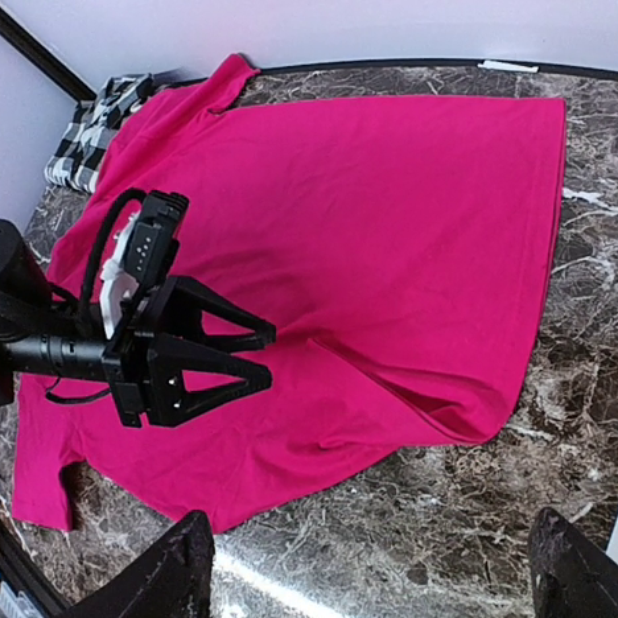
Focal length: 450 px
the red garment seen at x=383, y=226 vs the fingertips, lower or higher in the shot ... Higher
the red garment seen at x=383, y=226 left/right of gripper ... Right
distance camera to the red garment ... 38.5 centimetres
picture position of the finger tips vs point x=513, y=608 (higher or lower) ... Higher
